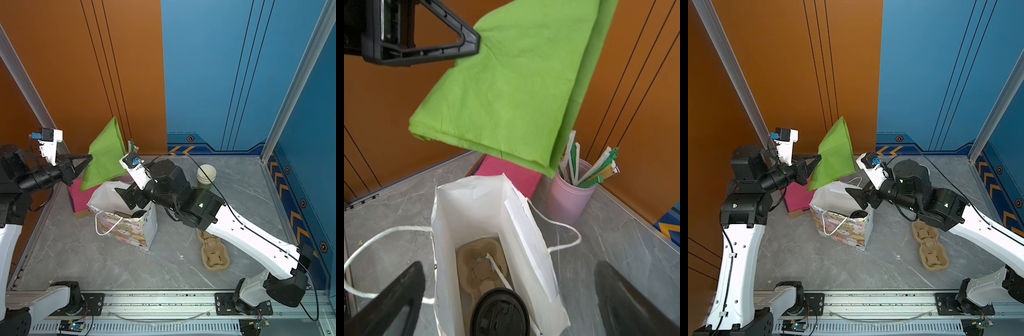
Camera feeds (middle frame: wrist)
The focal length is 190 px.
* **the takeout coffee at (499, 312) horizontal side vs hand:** Left
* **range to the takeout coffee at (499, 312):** 0.274 m
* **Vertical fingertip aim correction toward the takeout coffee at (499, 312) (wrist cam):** Down
